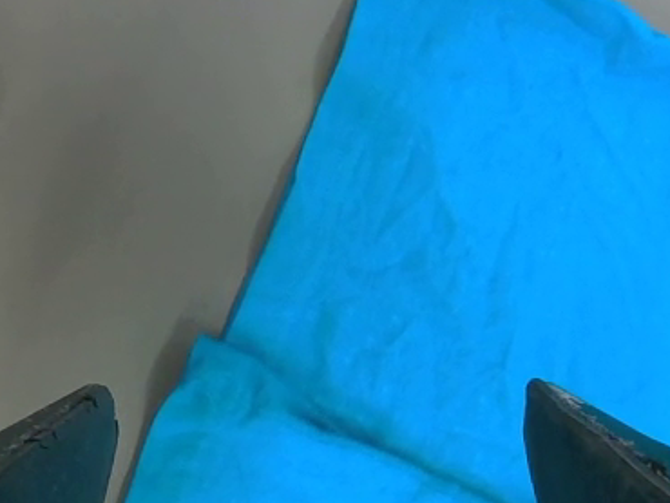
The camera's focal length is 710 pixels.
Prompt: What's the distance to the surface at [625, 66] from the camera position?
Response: That's 11.3 in.

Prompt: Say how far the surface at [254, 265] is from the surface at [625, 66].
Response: Looks like 6.5 in.

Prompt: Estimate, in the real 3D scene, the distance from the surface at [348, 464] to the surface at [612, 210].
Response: Around 5.7 in, point to point.

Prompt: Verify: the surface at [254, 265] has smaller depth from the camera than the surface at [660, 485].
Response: No.

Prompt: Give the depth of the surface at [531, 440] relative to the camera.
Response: 5.6 in or so.

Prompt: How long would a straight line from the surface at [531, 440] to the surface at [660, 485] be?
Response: Looks like 2.1 in.

